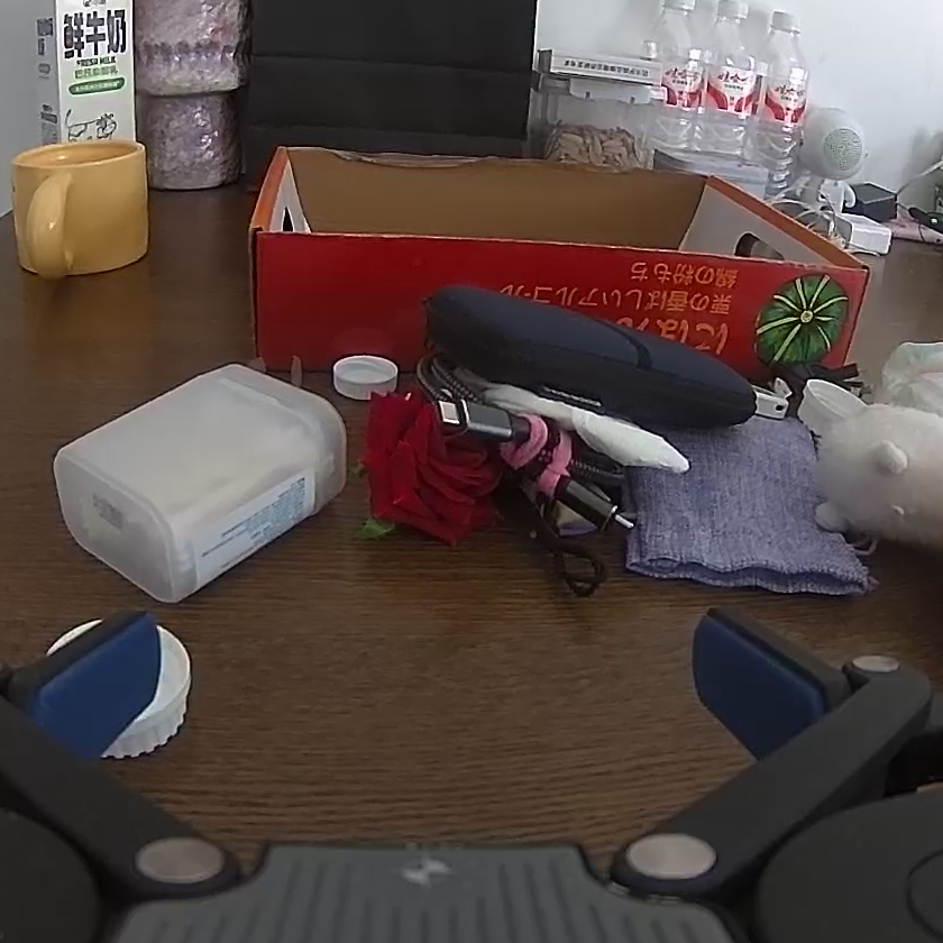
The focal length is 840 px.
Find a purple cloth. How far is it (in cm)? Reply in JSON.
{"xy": [723, 523], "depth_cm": 29.1}
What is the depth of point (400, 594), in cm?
26.4
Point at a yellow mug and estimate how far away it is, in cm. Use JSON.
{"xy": [81, 194], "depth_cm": 48.8}
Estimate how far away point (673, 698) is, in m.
0.227
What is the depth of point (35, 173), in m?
0.477
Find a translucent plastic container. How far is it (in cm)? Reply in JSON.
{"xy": [181, 488], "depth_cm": 24.8}
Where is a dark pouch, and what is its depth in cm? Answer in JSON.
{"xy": [655, 382], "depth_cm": 30.9}
